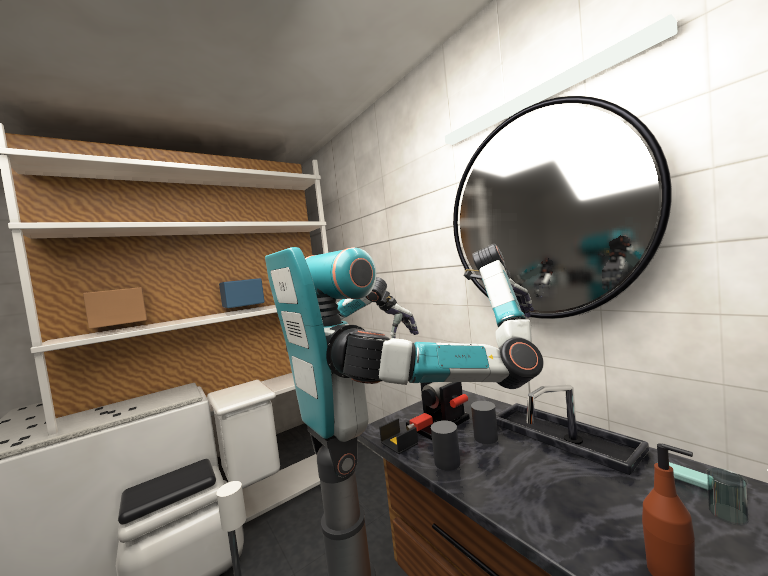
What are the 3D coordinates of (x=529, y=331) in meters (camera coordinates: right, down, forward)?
(0.350, 0.105, 0.773)

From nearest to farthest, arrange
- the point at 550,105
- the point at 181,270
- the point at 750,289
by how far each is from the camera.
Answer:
the point at 750,289, the point at 550,105, the point at 181,270

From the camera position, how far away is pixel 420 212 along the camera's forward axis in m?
1.962

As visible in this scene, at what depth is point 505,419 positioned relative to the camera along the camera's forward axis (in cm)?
138.2

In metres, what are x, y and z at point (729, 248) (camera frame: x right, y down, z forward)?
(1.017, -0.116, 0.946)

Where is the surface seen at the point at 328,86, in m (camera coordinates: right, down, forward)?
(-0.336, -1.218, 1.943)

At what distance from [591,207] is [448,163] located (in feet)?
2.632

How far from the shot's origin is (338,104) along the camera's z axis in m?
2.163

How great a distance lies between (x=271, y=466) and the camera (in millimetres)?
1888

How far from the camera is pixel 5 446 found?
1.517m

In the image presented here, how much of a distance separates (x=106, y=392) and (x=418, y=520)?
196.4cm

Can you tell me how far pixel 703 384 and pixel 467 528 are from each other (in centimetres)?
88.6

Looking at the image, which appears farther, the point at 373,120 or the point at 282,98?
the point at 373,120

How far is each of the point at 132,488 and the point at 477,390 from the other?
6.296 ft

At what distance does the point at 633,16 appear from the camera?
41.49 inches

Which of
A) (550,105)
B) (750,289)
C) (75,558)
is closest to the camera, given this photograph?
(750,289)

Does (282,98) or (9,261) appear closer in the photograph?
(282,98)

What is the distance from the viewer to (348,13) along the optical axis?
1.412 metres

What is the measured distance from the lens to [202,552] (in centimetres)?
164.9

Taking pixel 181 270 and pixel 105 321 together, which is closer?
pixel 105 321

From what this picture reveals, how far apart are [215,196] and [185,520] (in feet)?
6.488

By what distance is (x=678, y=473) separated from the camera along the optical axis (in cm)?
92.6

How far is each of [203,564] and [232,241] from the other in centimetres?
191.6
